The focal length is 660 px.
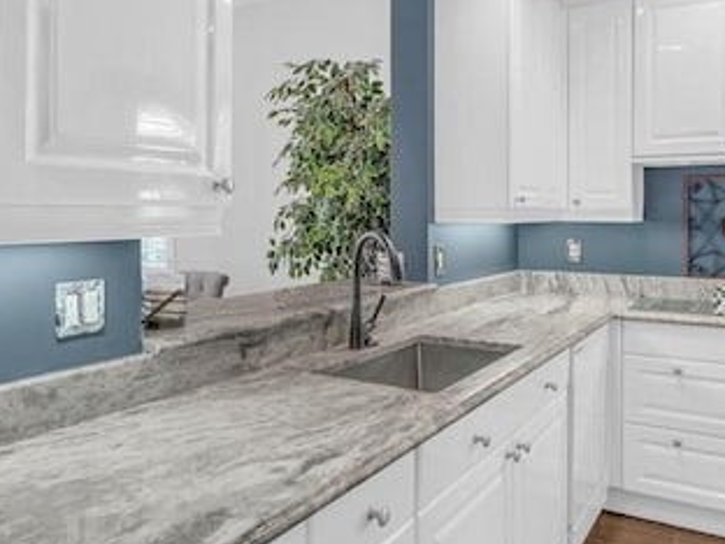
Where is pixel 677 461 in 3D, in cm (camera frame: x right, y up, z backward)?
(130, -77, -285)

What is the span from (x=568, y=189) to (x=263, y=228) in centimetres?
228

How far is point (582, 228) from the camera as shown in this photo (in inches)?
139

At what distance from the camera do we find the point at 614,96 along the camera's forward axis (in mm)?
3145

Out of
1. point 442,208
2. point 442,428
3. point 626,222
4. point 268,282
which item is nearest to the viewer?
point 442,428

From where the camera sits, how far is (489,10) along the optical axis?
104 inches

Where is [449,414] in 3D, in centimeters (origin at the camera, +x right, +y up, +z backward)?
(18, -30, -143)

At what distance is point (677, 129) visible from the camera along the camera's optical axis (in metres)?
3.02

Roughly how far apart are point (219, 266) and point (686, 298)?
3176mm

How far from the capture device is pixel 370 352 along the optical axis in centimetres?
204

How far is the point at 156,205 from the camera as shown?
100cm

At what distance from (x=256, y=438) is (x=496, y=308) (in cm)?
194

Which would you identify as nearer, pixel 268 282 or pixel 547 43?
pixel 547 43

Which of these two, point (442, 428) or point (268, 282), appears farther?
point (268, 282)

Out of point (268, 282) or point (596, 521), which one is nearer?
point (596, 521)

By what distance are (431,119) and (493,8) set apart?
1.71ft

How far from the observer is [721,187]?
320cm

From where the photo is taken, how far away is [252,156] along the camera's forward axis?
475 cm

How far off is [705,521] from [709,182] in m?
1.54

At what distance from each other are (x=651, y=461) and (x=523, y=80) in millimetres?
1703

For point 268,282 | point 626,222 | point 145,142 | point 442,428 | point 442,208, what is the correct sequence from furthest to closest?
1. point 268,282
2. point 626,222
3. point 442,208
4. point 442,428
5. point 145,142

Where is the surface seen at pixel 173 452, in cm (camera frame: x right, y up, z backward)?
(-33, -31, -118)

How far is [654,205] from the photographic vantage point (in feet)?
11.0
